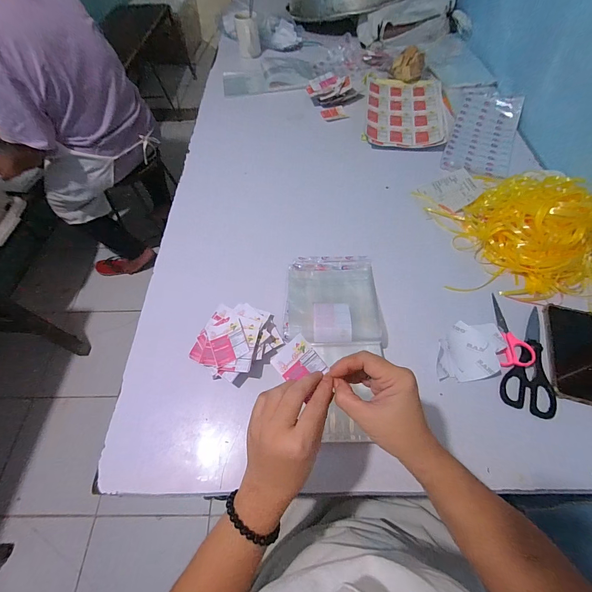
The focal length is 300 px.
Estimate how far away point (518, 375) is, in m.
0.487
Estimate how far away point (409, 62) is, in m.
0.905
